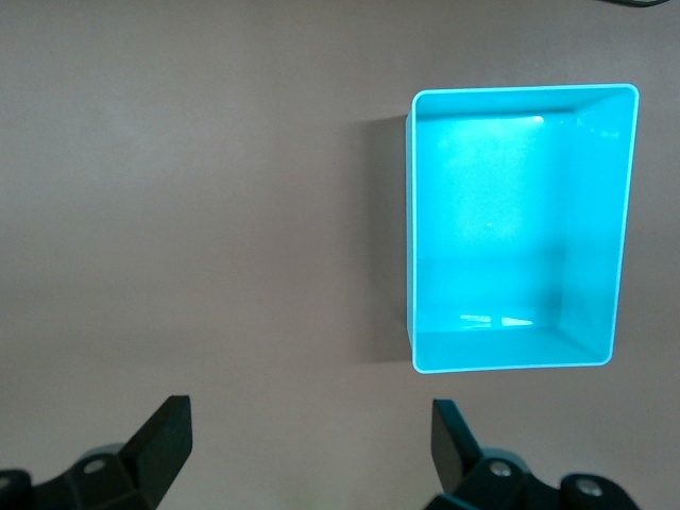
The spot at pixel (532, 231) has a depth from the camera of 0.555m.
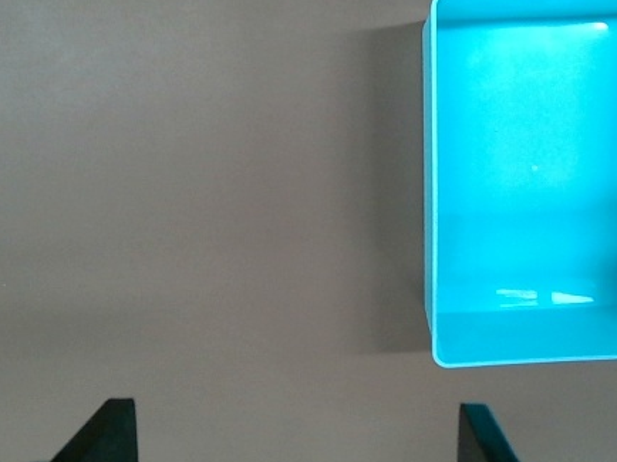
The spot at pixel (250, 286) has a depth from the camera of 0.581m.
